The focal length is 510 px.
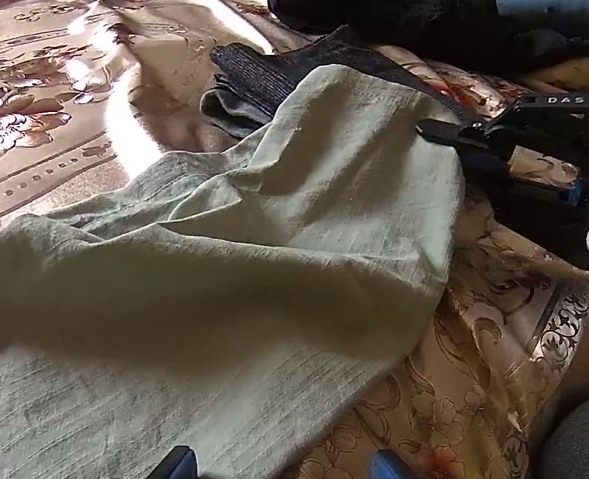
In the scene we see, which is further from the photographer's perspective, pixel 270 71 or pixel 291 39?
pixel 291 39

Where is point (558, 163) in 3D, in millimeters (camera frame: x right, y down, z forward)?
(258, -85, 448)

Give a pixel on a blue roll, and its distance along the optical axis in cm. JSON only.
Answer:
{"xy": [584, 8], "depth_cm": 61.8}

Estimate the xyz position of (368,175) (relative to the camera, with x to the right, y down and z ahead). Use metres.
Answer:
(0.040, -0.036, 0.275)

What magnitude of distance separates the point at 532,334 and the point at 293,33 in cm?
47.8

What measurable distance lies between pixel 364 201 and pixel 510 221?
0.11 meters

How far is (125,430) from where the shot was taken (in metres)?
0.17

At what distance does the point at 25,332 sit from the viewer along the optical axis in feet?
0.60

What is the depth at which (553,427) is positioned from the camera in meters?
0.25

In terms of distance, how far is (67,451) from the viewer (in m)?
0.15

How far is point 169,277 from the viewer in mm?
202

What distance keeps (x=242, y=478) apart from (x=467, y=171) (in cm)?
22.7

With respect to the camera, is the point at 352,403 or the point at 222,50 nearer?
the point at 352,403

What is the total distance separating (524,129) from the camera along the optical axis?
26.2 cm

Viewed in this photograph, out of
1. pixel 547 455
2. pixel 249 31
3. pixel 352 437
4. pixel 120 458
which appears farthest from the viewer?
pixel 249 31

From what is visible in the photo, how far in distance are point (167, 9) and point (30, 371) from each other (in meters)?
0.60

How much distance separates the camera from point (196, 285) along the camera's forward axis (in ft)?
0.67

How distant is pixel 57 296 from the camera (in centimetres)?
19.0
